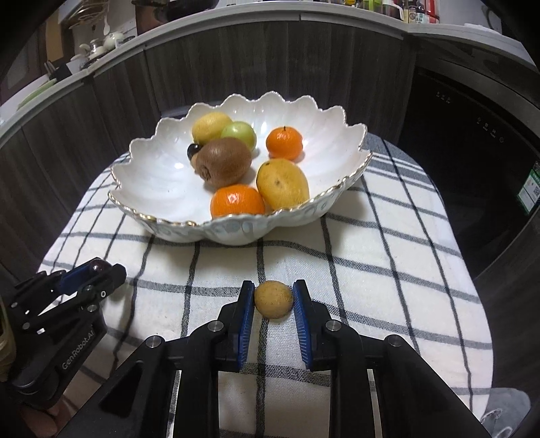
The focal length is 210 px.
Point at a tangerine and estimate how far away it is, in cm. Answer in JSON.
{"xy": [239, 198], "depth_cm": 16.0}
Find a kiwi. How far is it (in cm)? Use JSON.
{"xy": [223, 160], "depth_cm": 19.3}
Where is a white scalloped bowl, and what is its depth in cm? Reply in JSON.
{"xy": [160, 190], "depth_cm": 22.3}
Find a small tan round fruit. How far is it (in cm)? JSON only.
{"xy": [274, 300], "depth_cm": 11.2}
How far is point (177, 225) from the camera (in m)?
0.12
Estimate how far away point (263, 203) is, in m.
0.17
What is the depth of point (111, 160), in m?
0.82
